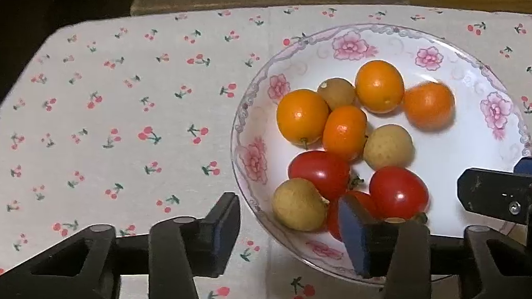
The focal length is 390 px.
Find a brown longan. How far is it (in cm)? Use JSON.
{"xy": [299, 204], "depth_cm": 18.9}
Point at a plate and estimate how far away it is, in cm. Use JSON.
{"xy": [502, 98], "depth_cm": 23.3}
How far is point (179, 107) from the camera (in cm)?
28.1
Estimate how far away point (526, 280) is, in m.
0.06
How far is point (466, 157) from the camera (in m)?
0.23
